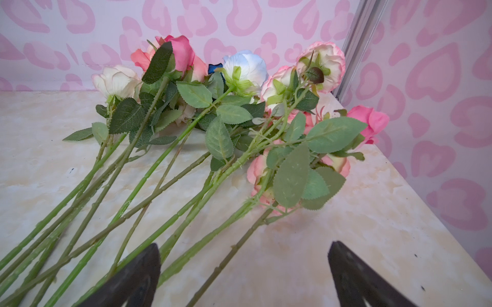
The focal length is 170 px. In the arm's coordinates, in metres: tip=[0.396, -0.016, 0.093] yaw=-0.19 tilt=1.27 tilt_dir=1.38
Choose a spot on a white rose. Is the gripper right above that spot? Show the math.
White rose: pixel (118, 80)
Going straight down, the gripper lands at: (240, 287)
Gap right in the image ≈ -0.212 m
Gap up in the image ≈ 0.264 m
Image right, in the arm's axes = (cos(yaw), sin(yaw)) = (cos(-0.19), sin(-0.19)) = (0.982, -0.189)
Image up, in the arm's axes = (-sin(yaw), cos(yaw)) = (0.189, 0.982)
Move = gap right × image right + gap up × image up = -0.212 × (0.982, -0.189) + 0.264 × (0.189, 0.982) = (-0.158, 0.299) m
New position = tip + move = (0.396, -0.016) + (-0.158, 0.299) = (0.238, 0.283) m
Length of the move = √((-0.158)² + 0.299²) = 0.338 m
Lined up (within 0.02 m)? 0.338 ≥ 0.02, so no
